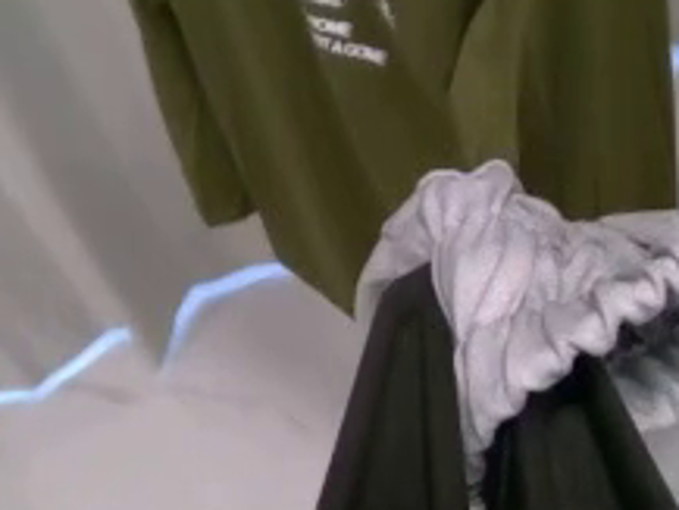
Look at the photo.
The camera is separated from the surface at column 223, row 67 by 0.67 m.
Out of the surface at column 226, row 123 and the surface at column 107, row 107, closest to the camera is the surface at column 226, row 123.
From the look of it, the surface at column 86, row 139 is 1.28 m from the camera.
